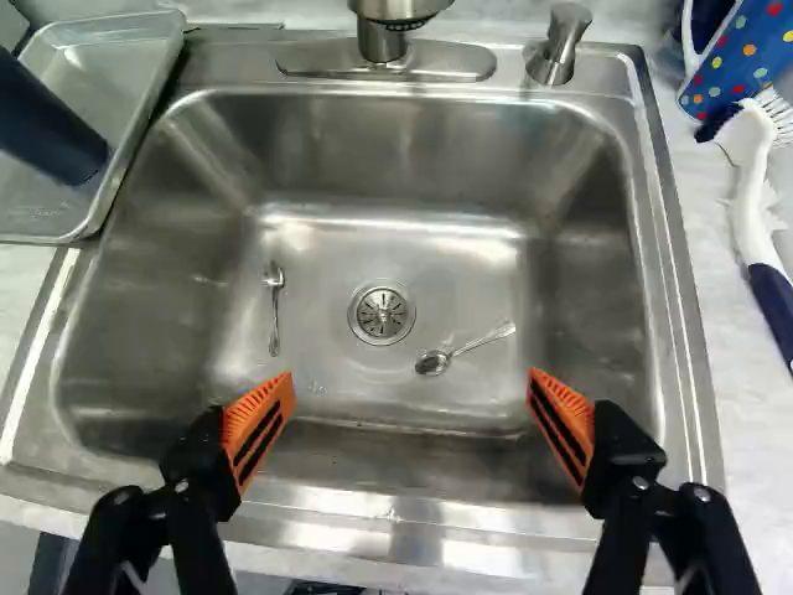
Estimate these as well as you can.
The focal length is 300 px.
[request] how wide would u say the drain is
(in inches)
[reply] 4.2
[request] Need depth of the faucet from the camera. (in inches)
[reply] 12.1
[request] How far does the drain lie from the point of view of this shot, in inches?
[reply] 19.1
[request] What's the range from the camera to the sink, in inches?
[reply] 14.3
